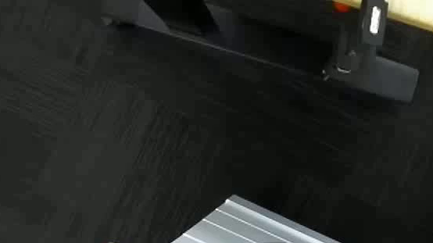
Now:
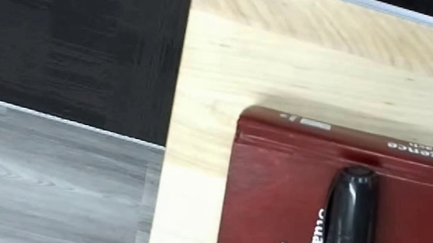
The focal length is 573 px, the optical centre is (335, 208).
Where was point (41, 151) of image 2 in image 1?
out of view
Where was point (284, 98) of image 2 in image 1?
out of view
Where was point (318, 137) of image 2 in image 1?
out of view
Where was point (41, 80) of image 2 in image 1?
out of view
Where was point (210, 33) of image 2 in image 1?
out of view
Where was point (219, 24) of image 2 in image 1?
out of view
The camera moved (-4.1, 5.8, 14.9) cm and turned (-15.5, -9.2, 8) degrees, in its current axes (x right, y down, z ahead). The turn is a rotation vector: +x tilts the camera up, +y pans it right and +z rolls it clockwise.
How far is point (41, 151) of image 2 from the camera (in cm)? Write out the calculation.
In image 1: out of view, so can't triangulate
Depth ≈ 123.6 cm
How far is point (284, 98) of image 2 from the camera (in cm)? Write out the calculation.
In image 1: out of view, so can't triangulate
Depth ≈ 30.7 cm
